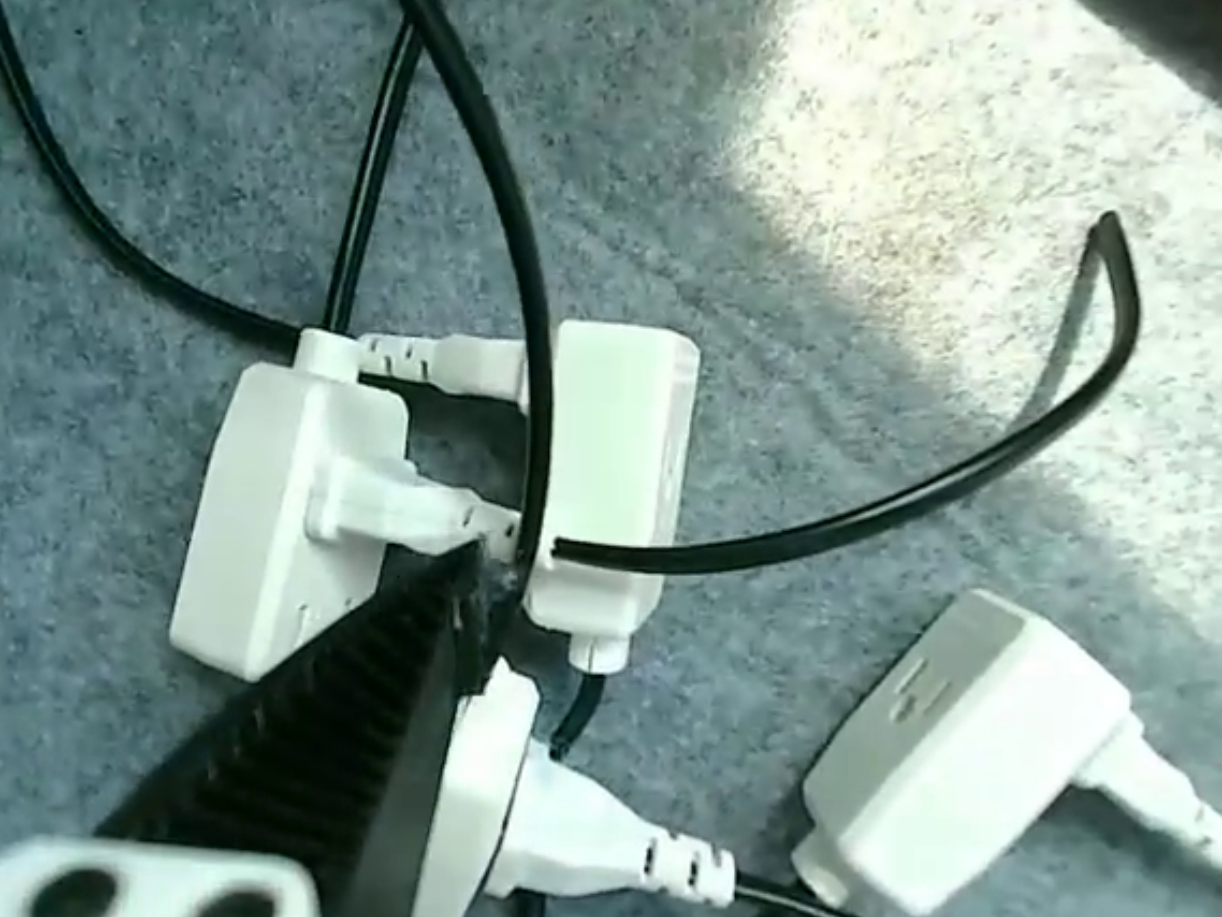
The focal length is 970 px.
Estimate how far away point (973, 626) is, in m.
0.16
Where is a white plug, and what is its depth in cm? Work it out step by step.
Pixel: (995, 716)
Endpoints: (964, 599), (1007, 846)
Apparent size = sqrt((1007 - 964)^2 + (846 - 599)^2) = 251 px
Actual size ≈ 3.8 cm
Depth = focal length * actual size / apparent size = 970 * 3.8 / 251 = 14.7 cm
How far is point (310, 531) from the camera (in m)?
0.15
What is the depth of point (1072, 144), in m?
0.16
